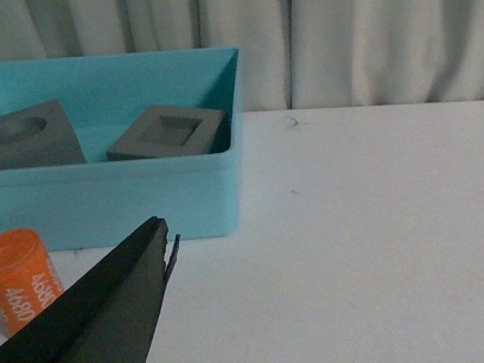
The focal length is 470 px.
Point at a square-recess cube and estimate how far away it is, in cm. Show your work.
Pixel: (166, 132)
Edge pixels: (123, 133), (218, 127)
Size in pixels = sqrt((218 - 123)**2 + (133 - 127)**2) = 95 px
Physical size ~ 9.2 cm
Distance from the camera = focal length * physical size / size in pixels = 470 * 9.2 / 95 = 45.5 cm
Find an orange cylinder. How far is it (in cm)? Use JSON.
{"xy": [11, 266], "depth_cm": 32.3}
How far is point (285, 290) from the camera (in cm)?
40.2
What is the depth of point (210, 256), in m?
0.437
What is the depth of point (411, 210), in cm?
48.3
